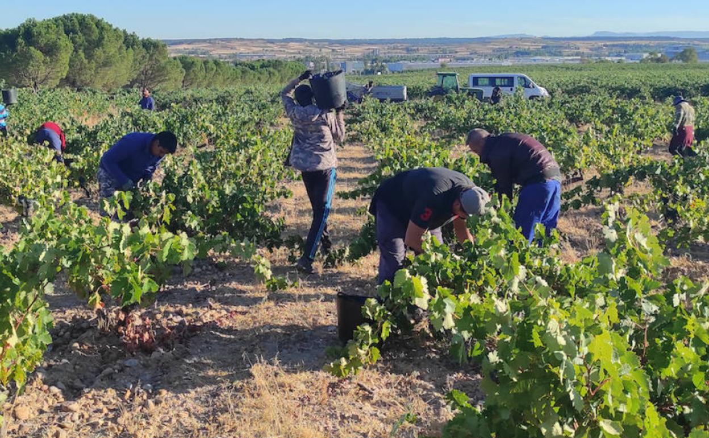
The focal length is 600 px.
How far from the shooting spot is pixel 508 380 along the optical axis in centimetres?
211

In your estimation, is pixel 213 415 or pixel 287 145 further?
pixel 287 145

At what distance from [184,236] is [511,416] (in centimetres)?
227

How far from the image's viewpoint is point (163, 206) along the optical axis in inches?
202

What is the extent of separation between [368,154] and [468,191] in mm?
11023

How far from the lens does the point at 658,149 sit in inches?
582

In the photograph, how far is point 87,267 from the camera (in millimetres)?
3457

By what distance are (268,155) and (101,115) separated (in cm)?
1609

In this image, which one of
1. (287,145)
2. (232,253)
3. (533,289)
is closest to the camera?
(533,289)

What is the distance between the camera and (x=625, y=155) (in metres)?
8.48

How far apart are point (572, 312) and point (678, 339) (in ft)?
1.82

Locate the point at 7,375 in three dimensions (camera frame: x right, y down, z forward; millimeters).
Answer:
(-1799, 808, 3127)

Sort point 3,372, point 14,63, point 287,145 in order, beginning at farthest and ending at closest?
point 14,63, point 287,145, point 3,372

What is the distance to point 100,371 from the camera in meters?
3.86

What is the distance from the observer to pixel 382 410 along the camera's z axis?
11.3 feet

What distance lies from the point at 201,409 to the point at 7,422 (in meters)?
1.00

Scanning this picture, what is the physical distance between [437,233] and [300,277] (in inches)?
67.1

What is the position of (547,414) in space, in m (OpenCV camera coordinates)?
(0.62, 0.63, 1.95)

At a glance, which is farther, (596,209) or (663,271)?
(596,209)

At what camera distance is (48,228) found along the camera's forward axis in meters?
3.82

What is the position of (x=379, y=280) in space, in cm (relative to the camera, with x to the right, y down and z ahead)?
(18, 44, 432)

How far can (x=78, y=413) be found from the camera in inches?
132

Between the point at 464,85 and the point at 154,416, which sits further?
the point at 464,85
